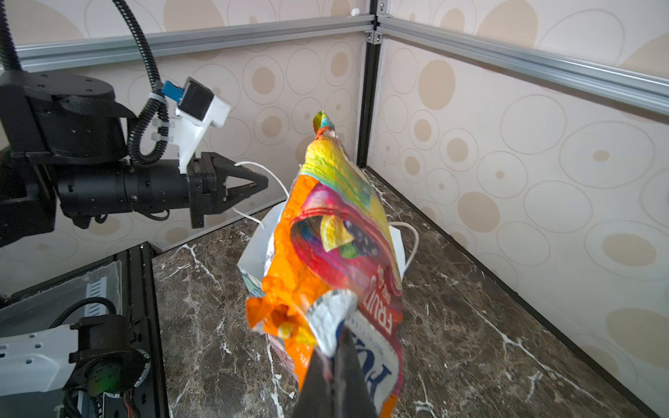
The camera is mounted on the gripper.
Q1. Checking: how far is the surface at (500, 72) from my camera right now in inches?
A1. Around 17.7 in.

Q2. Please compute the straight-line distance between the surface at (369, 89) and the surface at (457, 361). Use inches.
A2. Just about 27.3 in.

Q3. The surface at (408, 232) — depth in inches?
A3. It's roughly 26.6 in from the lens.

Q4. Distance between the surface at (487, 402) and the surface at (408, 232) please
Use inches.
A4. Best guess: 14.6 in.

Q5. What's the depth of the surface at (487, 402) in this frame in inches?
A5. About 16.5 in.

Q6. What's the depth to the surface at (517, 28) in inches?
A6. 16.0 in.

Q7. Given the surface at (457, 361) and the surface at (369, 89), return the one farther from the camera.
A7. The surface at (369, 89).

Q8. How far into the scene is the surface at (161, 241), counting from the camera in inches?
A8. Approximately 26.2 in.

